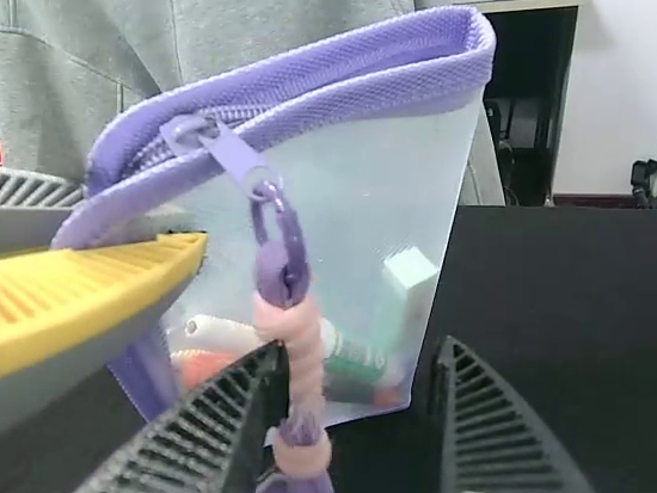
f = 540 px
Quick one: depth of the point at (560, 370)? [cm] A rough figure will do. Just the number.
30
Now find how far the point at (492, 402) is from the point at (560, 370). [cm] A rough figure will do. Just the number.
22
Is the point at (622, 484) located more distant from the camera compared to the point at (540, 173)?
No.
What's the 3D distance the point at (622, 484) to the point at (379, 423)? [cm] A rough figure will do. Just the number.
11
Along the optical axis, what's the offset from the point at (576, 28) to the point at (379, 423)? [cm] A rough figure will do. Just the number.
-126
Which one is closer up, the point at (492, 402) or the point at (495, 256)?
point at (492, 402)
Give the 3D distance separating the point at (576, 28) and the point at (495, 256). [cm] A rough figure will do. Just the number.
143
